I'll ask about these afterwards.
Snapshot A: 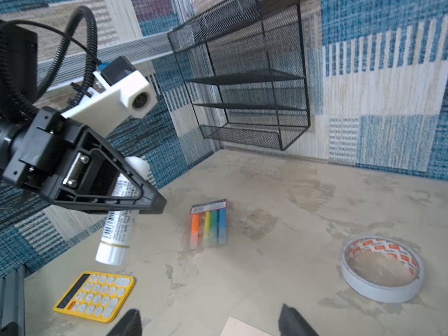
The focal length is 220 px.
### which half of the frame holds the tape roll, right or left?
right

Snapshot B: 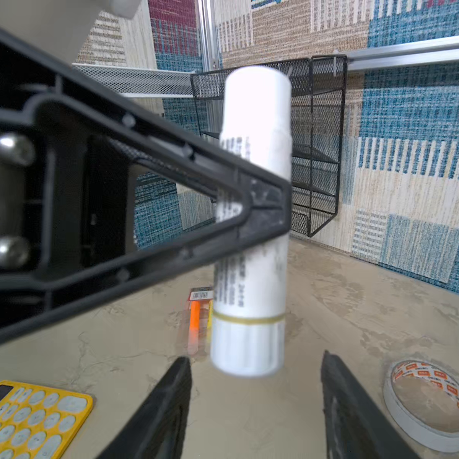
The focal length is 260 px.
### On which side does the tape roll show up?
right

